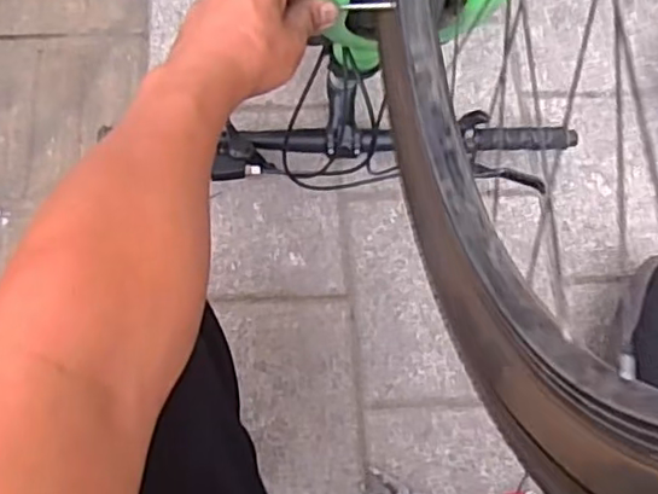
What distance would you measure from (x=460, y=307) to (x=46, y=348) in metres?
0.233

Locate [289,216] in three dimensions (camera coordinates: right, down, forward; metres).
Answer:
(-0.053, -0.040, 0.900)

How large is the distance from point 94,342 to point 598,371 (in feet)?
0.640

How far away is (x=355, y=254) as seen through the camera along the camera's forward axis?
0.898 meters

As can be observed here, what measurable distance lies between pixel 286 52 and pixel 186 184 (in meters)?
0.159

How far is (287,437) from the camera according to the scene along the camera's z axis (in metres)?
0.843

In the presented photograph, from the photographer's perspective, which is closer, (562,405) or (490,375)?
(562,405)

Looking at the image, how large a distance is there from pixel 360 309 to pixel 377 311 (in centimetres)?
2.0

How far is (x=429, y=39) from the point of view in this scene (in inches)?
20.63

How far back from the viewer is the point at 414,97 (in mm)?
513

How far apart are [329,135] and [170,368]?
23.17 inches

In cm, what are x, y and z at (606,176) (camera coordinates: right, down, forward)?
(34.7, -9.5, 97.2)

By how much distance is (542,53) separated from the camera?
39.79 inches

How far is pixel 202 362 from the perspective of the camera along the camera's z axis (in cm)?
41.4

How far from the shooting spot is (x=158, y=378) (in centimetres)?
31.6

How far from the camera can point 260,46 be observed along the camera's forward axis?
1.491ft

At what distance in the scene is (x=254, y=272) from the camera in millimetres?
882

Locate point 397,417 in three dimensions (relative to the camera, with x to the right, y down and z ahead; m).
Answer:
(0.071, 0.187, 0.866)

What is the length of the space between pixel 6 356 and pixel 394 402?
25.73 inches
